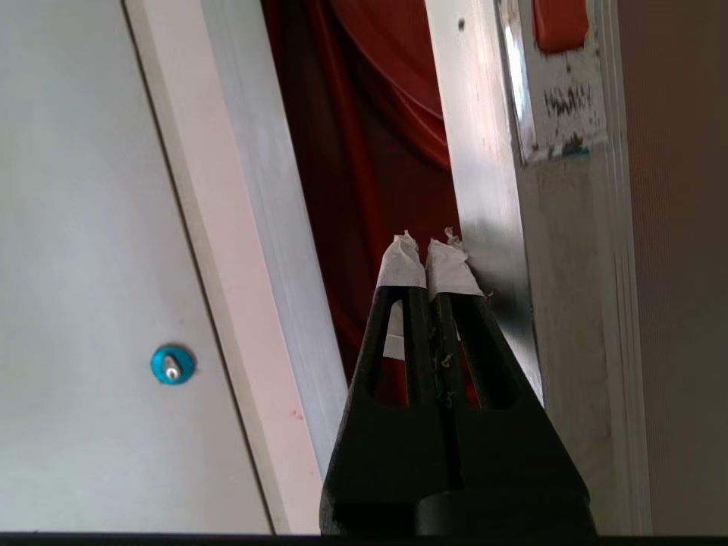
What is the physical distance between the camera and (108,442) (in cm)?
60.1

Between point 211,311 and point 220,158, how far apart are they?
177 millimetres

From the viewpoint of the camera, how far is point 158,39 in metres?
0.507

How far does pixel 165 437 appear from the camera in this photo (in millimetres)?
605

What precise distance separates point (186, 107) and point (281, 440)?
376 mm

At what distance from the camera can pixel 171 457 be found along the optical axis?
2.000 ft

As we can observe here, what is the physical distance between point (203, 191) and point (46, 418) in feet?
1.099

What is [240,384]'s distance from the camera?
57.6cm

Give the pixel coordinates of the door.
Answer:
(494, 189)

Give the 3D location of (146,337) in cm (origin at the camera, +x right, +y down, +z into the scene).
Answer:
(-25.1, 7.6, 58.2)

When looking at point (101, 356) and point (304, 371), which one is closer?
point (304, 371)

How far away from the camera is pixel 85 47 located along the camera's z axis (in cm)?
52.9

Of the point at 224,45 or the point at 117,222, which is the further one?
the point at 117,222

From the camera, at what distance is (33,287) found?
563 mm

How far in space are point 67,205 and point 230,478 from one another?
0.372 meters

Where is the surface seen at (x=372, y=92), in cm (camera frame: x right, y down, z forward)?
(0.9, -16.6, 45.6)

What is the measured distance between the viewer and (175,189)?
0.558 meters
